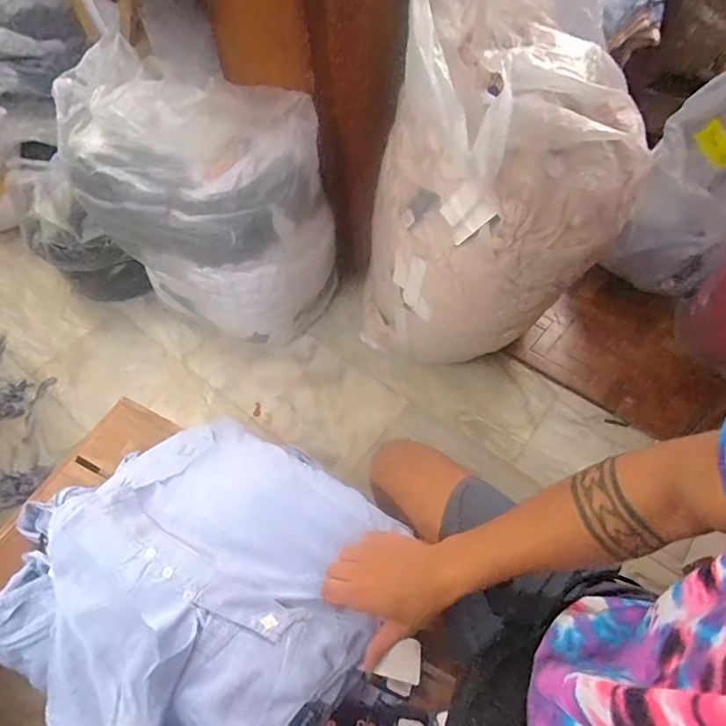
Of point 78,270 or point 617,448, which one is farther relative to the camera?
point 78,270

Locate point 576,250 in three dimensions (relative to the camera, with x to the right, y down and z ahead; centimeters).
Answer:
(42.3, -22.4, 98.9)

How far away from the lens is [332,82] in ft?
3.893

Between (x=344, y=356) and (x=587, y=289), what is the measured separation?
74.8 centimetres

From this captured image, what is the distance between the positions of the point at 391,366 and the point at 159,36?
0.933 m

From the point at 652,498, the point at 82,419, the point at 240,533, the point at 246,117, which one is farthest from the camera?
the point at 82,419

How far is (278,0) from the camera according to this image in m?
0.990

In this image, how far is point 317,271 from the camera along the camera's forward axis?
4.460ft

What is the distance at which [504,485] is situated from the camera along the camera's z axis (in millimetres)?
1209

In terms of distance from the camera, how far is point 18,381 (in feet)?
4.546

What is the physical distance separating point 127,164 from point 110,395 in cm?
61.2

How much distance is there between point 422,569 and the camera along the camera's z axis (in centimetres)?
48.8

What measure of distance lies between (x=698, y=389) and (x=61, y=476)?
131.2cm

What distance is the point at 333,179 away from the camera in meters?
1.459

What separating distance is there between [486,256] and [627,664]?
79.8 cm

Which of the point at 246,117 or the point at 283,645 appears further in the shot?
the point at 246,117

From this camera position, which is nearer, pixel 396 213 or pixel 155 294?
pixel 396 213

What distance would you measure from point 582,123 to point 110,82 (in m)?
0.994

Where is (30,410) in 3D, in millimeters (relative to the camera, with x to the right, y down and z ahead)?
(-889, 128, 1332)

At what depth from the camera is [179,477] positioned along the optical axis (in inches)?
24.73

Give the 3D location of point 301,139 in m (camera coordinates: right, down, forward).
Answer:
(-0.135, -0.495, 1.103)

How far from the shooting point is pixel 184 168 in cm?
107.9

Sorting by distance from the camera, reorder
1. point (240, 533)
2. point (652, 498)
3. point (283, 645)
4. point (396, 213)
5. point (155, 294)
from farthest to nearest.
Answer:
point (155, 294), point (396, 213), point (240, 533), point (283, 645), point (652, 498)
